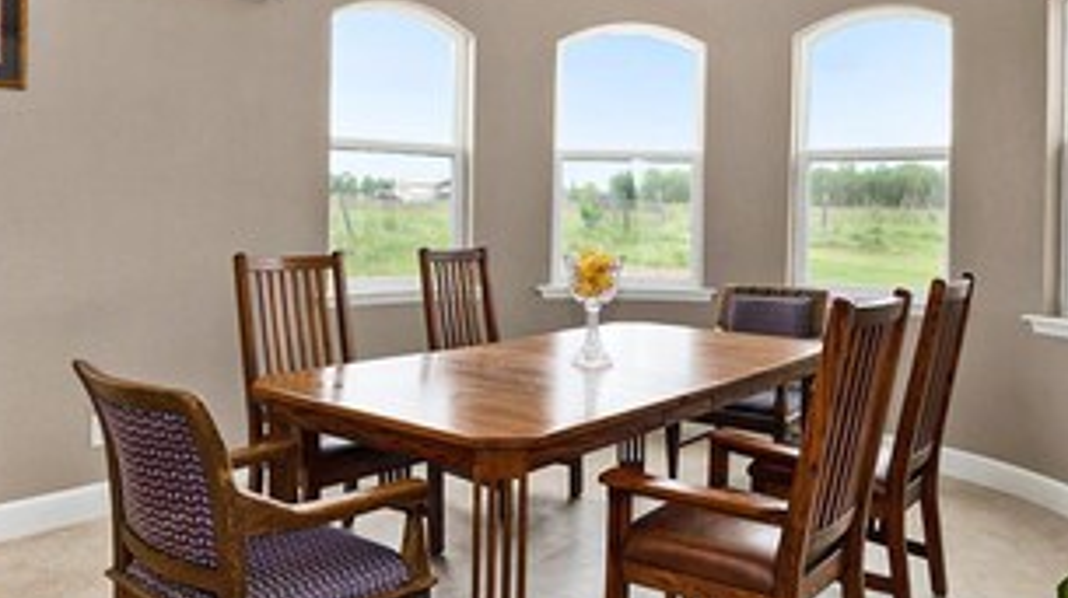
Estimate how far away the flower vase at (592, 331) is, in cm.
310.3
